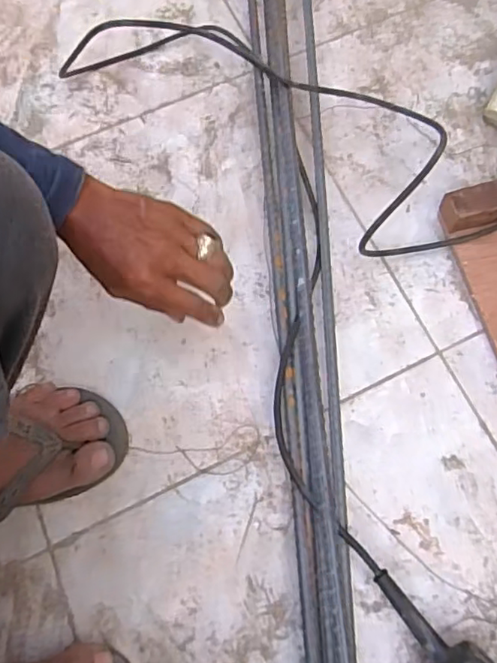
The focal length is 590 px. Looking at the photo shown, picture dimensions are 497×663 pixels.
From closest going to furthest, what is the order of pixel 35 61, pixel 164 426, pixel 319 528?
pixel 319 528
pixel 164 426
pixel 35 61

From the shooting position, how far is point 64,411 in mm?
562

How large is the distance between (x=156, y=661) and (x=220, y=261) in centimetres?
33.4

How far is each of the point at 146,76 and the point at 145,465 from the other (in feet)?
1.499

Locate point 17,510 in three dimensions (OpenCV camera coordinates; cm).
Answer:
(-20.7, 15.6, 56.6)

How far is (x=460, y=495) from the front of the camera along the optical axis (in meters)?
0.552

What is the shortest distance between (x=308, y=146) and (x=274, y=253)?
0.526 feet

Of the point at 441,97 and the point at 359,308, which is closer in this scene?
the point at 359,308

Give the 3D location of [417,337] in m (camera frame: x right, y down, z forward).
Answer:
(0.170, 0.003, 0.594)

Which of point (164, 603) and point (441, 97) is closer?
point (164, 603)

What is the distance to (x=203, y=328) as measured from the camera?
1.973 feet

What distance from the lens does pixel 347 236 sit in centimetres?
62.2

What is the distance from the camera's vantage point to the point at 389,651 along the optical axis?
52.5 cm

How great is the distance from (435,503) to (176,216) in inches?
13.45

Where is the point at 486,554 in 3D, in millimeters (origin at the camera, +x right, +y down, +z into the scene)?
(204, 186, 539)

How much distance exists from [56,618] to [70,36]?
64.8 cm

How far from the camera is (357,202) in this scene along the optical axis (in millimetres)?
637

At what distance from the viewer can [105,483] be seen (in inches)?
22.59

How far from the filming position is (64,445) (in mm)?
549

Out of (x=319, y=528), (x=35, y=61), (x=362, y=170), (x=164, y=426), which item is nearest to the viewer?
(x=319, y=528)

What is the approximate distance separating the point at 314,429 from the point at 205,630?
0.185m

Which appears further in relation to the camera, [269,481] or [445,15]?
[445,15]

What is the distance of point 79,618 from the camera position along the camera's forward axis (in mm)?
544
